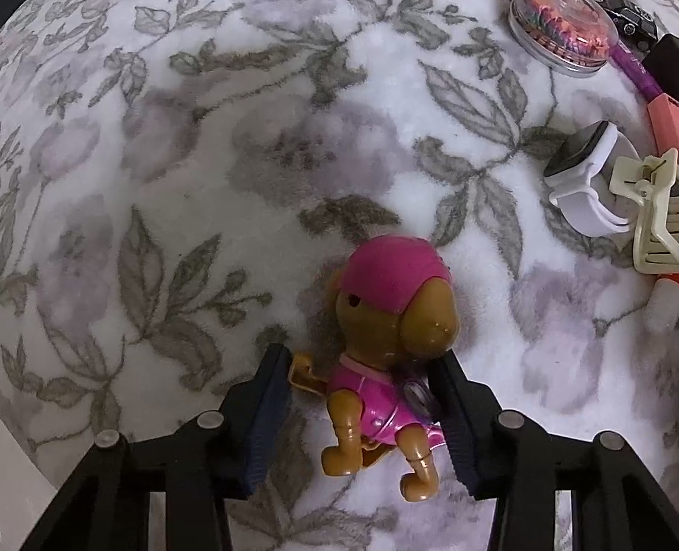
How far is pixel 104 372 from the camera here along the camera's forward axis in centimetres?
13.1

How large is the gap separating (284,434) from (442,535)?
7.8cm

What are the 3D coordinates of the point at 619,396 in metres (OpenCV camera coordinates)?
(0.127, 0.057, 0.118)

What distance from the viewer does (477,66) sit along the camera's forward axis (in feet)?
0.501

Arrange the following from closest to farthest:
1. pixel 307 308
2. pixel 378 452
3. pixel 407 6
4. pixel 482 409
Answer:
pixel 482 409 → pixel 378 452 → pixel 307 308 → pixel 407 6

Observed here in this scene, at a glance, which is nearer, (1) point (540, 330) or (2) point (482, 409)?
(2) point (482, 409)

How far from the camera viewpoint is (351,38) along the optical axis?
15.8 cm

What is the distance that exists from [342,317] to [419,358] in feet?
0.081

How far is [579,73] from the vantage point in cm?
14.7

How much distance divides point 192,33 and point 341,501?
25.5cm

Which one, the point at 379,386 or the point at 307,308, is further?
the point at 307,308

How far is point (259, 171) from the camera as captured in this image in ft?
0.473

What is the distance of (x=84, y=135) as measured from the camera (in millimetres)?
156

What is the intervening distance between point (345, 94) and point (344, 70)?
0.054ft

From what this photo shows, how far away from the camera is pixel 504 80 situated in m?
0.151

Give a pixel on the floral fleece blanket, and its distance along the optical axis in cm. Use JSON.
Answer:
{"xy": [196, 143], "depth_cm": 14.9}

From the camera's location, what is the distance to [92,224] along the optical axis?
0.473 ft

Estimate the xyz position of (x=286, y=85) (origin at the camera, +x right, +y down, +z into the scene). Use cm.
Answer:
(-2.6, -9.2, 15.3)
